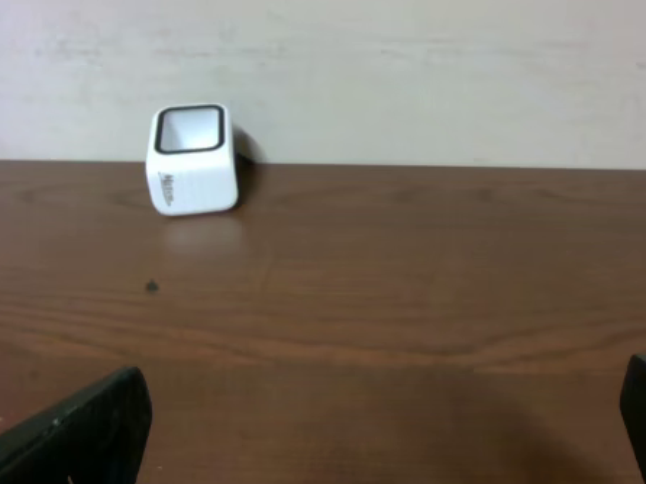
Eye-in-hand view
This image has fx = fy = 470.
Query: Is the white barcode scanner still farther away than 10 inches along the line the tool tip is pointing? True or false?
Result: True.
Query: The white barcode scanner, relative to the gripper: left side or right side?
Result: From the hand's current position, the white barcode scanner is to the left.
